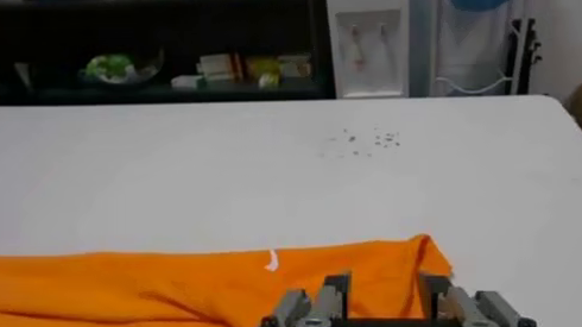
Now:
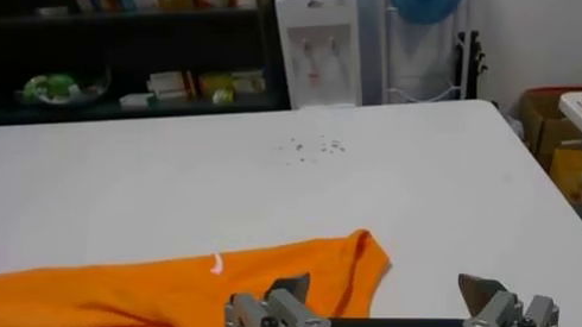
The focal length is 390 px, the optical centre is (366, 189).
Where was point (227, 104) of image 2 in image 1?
[273, 88]
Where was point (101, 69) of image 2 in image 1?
[155, 50]
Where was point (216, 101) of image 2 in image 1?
[262, 85]
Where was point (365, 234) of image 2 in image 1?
[426, 239]
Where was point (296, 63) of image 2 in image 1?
[343, 49]
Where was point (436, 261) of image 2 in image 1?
[502, 273]
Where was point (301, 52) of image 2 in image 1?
[348, 38]
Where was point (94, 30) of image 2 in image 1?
[150, 12]
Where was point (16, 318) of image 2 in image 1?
[81, 301]
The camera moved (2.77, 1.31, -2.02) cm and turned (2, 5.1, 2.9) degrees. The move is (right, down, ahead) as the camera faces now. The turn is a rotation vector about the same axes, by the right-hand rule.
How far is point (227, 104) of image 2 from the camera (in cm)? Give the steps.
In image 1: (273, 88)
Lens distortion: small
Corrected for the turn = (273, 88) rotated by (-2, -5.1, -2.9) degrees = (232, 106)
Disparity in x = 232 - 227 = 5 px, too small to triangulate
Depth: about 169.8 cm
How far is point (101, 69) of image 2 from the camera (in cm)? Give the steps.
In image 1: (155, 50)
Lens distortion: small
Corrected for the turn = (155, 50) rotated by (-2, -5.1, -2.9) degrees = (104, 70)
Disparity in x = 104 - 101 = 3 px, too small to triangulate
Depth: about 185.5 cm
